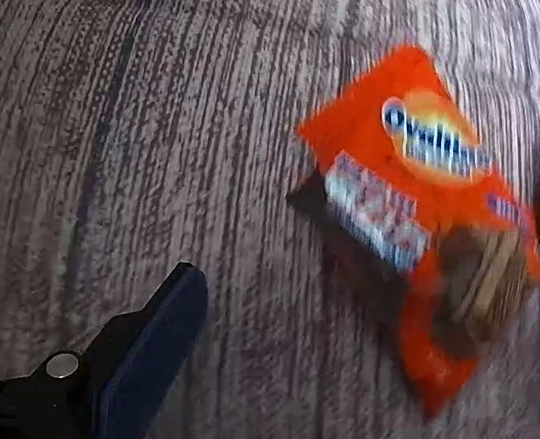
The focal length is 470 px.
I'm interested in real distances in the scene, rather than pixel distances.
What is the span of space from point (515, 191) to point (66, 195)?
0.159m

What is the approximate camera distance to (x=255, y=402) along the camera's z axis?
131 millimetres

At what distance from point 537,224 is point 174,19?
0.157 meters

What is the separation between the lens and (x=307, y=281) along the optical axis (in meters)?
0.142

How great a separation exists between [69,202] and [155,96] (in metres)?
0.044

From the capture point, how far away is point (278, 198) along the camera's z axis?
14.7cm

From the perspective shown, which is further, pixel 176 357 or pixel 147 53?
pixel 147 53

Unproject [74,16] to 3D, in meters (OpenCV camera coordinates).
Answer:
(-0.074, -0.068, 0.147)

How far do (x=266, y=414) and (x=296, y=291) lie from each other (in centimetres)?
3.9

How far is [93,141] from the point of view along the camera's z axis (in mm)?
139

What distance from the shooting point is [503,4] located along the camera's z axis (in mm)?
188

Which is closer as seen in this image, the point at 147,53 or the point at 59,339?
the point at 59,339

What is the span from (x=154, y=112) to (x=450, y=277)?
4.04 inches

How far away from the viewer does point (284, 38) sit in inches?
6.29

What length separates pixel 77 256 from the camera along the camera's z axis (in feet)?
0.430

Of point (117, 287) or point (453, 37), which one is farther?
point (453, 37)

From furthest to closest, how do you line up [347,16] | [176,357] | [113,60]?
[347,16]
[113,60]
[176,357]

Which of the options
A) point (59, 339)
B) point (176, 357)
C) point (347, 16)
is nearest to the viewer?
point (176, 357)

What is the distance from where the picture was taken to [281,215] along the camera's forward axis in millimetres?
145

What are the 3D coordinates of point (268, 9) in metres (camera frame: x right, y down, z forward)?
(-0.003, -0.077, 0.161)

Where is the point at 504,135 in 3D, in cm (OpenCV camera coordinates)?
(9.3, -3.2, 16.8)

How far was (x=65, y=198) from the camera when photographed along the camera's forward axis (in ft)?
0.440

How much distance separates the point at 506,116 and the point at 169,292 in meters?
0.148
